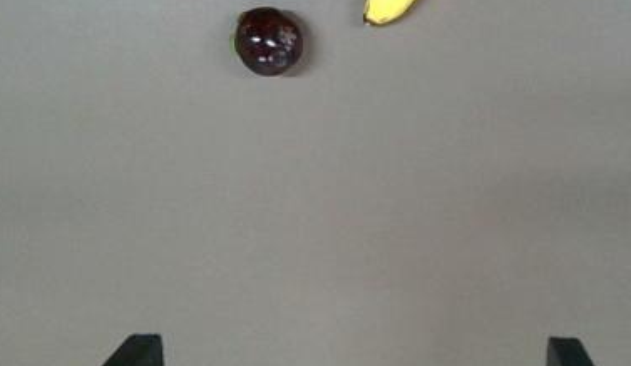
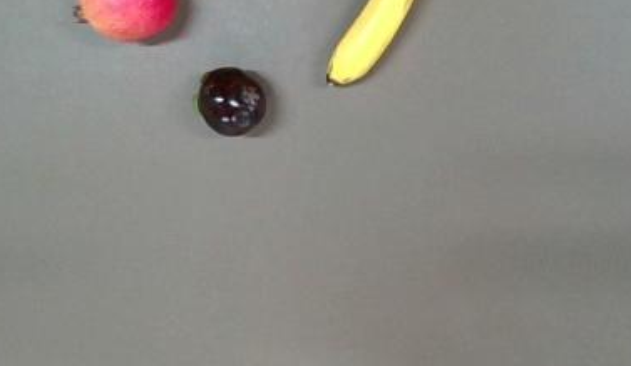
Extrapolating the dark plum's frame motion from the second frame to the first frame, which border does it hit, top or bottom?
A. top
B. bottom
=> A
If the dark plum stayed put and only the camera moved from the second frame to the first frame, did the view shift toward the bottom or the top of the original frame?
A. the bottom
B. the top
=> A
